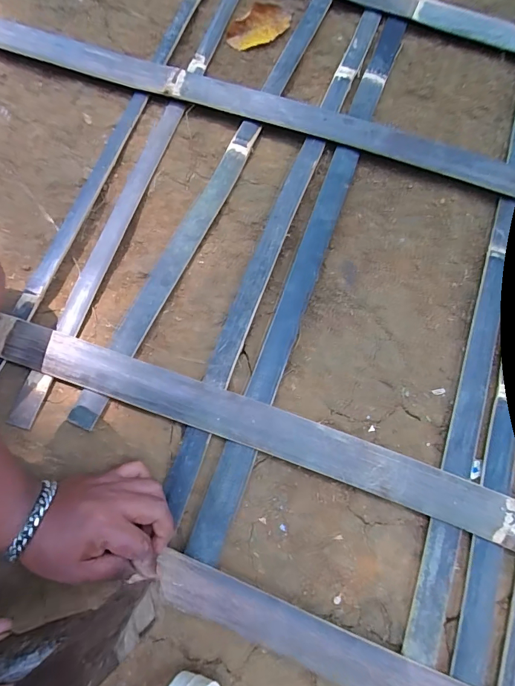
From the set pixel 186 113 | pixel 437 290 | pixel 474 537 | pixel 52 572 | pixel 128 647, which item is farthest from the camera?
pixel 186 113

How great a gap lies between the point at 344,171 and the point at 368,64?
202 mm

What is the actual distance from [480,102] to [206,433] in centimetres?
61.6

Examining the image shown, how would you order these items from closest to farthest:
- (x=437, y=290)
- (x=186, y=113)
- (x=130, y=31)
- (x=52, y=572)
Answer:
(x=52, y=572) → (x=437, y=290) → (x=186, y=113) → (x=130, y=31)

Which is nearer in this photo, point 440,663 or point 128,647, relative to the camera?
point 128,647

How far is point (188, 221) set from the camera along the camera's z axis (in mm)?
489

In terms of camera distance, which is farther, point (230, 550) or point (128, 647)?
point (230, 550)

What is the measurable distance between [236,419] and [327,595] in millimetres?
190

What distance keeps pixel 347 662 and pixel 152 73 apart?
0.724 metres

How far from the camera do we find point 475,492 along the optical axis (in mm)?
380

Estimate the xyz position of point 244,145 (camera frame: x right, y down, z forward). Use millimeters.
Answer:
(-18, -266, 523)

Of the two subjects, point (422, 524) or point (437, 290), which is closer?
point (422, 524)

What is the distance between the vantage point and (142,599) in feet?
0.902

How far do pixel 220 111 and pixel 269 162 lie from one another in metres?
0.099

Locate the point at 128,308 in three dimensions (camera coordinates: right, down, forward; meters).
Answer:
(-0.154, -0.042, 0.464)

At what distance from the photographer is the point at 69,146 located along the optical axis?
535 millimetres

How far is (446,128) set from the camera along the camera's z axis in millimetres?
551

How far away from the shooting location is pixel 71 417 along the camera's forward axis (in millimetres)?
420

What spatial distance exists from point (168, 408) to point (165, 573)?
0.154m

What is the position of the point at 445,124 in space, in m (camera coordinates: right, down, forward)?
(0.269, -0.313, 0.554)

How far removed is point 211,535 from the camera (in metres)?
0.384

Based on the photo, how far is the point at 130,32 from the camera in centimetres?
60.3

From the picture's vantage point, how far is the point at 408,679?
337 mm
